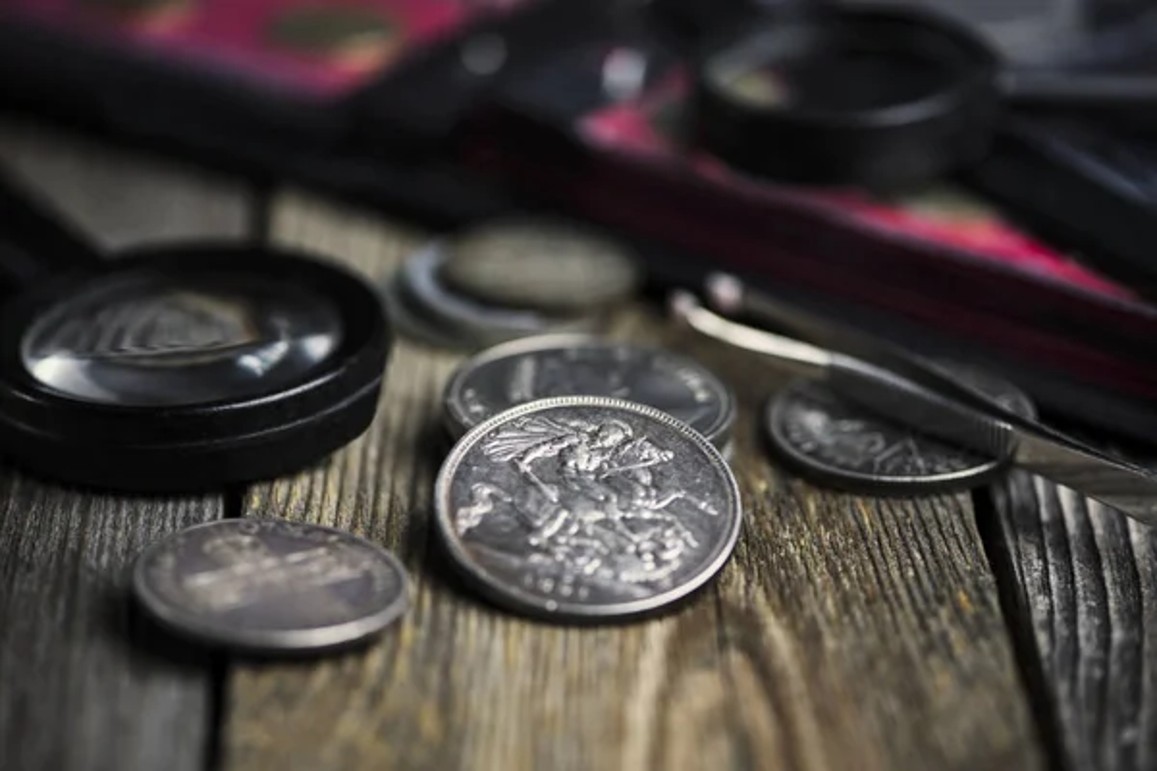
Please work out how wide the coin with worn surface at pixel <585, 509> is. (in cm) 4 cm
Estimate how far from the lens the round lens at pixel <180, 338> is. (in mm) 340 mm
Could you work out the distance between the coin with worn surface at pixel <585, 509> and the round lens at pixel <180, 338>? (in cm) 7 cm
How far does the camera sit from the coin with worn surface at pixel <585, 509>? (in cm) 31 cm
